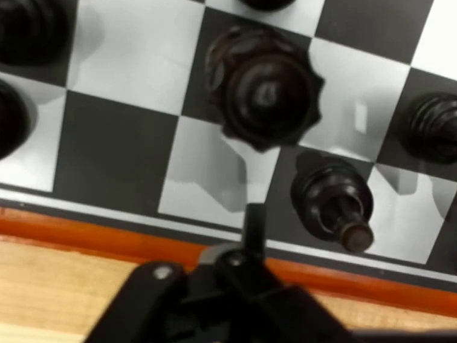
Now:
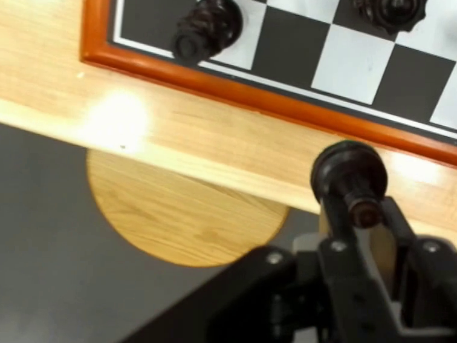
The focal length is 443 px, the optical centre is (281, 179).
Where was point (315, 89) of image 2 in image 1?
[165, 215]
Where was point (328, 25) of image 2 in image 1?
[175, 117]
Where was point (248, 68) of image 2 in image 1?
[47, 189]
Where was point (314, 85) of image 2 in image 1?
[162, 209]
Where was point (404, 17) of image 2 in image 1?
[280, 124]
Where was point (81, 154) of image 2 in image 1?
out of view
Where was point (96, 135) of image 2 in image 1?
out of view
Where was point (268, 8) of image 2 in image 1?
[69, 93]
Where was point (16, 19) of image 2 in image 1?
out of view
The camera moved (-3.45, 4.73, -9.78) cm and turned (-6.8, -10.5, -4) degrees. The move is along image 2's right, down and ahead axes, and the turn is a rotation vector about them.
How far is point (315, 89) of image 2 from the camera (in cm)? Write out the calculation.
Same point in image 1: (165, 215)
Lens distortion: small
With the camera's turn undone = (165, 215) rotated by (6.8, 10.5, 4) degrees = (248, 157)
Parallax in y = 157 − 89 = 68 px
Pixels from centre = 157 − 179 = -22 px
Depth = (focal length × move down − pixels from centre × move ahead) / parallax = (443 × 4.73 − (-22) × (-9.78)) / 68 = (2095.39 − 215.16) / 68 = 1880.23 / 68 = 27.7 cm
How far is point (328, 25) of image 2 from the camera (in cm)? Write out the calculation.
Same point in image 1: (175, 117)
Lens distortion: small
With the camera's turn undone = (175, 117) rotated by (6.8, 10.5, 4) degrees = (263, 60)
Parallax in x = 263 − 328 = -65 px
Pixels from centre = 263 − 281 = -18 px
Depth = (focal length × move right − pixels from centre × move ahead) / parallax = (443 × (-3.45) − (-18) × (-9.78)) / (-65) = (-1528.35 − 176.04) / (-65) = -1704.39 / (-65) = 26.2 cm
